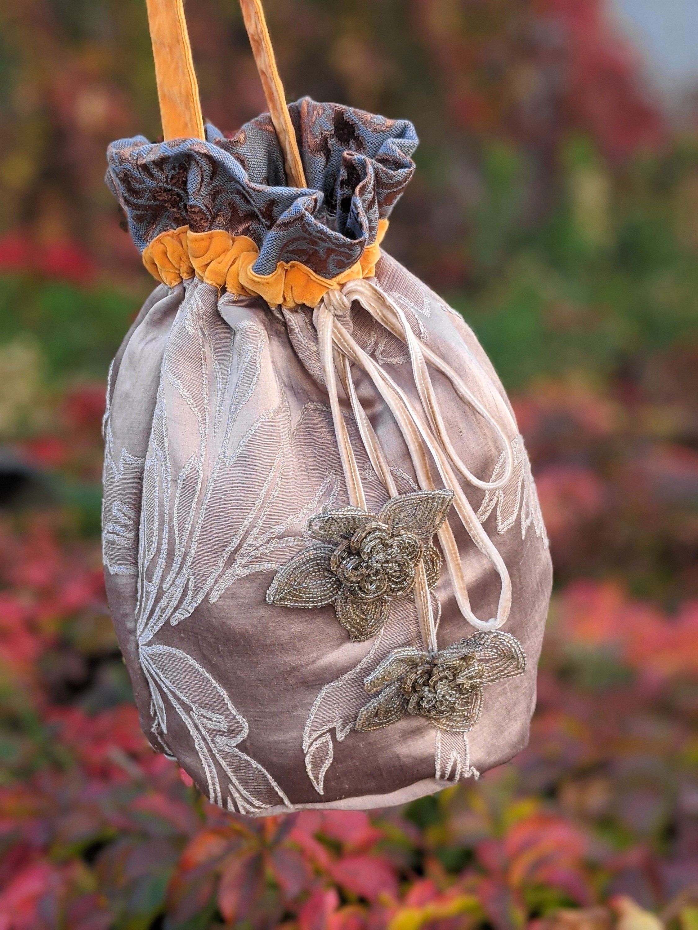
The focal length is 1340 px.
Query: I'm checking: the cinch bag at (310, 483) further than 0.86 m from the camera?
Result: No.
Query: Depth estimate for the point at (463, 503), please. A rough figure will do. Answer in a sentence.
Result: I'd estimate 0.55 m.
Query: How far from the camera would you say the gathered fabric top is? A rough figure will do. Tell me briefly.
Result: Maybe 0.53 m.
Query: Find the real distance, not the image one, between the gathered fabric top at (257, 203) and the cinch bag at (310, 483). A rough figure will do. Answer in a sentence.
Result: The distance is about 0.11 m.
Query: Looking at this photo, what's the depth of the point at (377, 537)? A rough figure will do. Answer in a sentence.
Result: It's roughly 0.52 m from the lens.
